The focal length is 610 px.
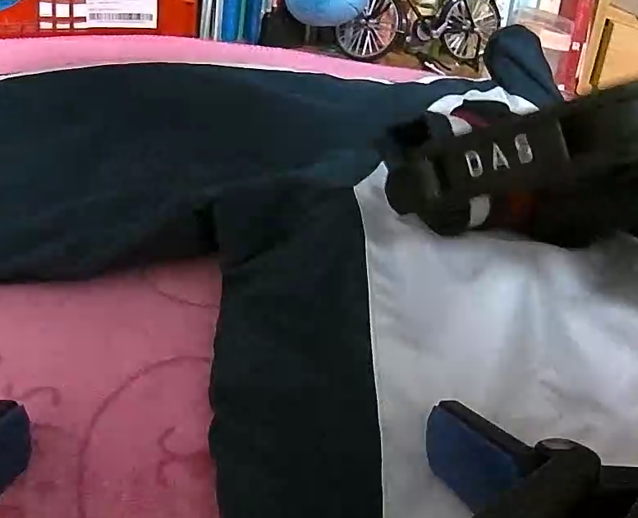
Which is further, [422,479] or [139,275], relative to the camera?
[139,275]

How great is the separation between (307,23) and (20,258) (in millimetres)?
348

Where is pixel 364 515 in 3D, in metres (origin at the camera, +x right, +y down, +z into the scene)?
(0.011, 0.057, 0.128)

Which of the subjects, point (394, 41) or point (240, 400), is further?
point (394, 41)

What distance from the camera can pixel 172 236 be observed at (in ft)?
0.653

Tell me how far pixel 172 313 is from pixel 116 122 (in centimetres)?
12.1

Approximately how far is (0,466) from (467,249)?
166 mm

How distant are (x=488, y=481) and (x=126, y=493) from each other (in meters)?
0.081

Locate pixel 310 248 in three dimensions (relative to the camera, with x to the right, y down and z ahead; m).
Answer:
(-0.003, -0.004, 0.200)

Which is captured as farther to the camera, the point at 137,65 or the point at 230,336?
the point at 137,65

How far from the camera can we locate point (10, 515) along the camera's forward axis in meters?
0.118

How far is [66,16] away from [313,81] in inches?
9.48

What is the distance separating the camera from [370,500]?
13.1 centimetres

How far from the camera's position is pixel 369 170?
0.841ft

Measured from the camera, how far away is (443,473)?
0.433 feet

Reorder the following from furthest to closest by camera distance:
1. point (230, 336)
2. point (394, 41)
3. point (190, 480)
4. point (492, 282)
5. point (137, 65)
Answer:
point (394, 41) > point (137, 65) > point (492, 282) > point (230, 336) > point (190, 480)

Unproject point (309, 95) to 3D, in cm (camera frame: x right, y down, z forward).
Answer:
(-0.4, -8.5, 31.3)

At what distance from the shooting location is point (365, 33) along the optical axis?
18.93 inches

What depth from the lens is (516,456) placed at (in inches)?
3.99

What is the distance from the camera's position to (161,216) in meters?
0.202

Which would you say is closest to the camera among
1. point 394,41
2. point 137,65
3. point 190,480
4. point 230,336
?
point 190,480

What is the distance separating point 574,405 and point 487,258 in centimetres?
6.8

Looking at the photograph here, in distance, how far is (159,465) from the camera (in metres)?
0.139
